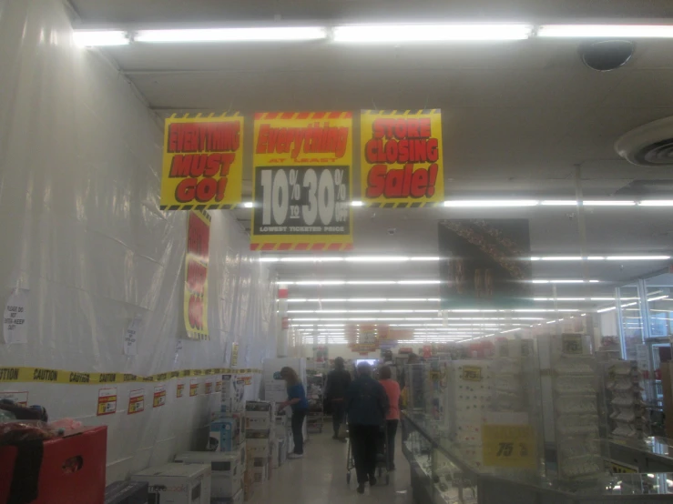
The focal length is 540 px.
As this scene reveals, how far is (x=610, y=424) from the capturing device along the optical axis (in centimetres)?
805

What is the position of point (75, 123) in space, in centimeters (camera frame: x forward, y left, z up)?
(359, 175, 86)

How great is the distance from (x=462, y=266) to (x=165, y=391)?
4168 mm

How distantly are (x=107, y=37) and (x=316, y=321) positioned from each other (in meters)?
21.7

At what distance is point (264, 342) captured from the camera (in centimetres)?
1153

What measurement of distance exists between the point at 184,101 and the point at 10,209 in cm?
255

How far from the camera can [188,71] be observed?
460 cm

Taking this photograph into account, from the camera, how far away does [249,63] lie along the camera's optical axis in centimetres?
449

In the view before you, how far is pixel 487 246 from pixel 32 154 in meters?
5.76

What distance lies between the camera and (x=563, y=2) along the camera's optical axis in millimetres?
3840

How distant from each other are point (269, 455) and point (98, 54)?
231 inches

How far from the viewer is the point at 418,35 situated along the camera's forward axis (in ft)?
12.5

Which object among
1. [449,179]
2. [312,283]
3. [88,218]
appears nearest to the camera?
[88,218]

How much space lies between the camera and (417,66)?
4.54 metres

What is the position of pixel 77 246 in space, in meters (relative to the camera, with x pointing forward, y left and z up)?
(3.57, 1.72, 0.03)

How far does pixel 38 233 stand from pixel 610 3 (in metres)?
4.12

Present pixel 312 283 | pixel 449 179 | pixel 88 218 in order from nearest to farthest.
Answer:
1. pixel 88 218
2. pixel 449 179
3. pixel 312 283

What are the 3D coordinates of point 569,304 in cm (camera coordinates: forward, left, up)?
(1909, -828, -186)

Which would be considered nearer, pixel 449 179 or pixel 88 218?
pixel 88 218

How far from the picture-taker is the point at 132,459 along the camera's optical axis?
4516mm

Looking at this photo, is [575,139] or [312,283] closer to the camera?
[575,139]

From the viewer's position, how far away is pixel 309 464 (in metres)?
9.12

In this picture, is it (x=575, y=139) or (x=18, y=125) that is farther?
(x=575, y=139)
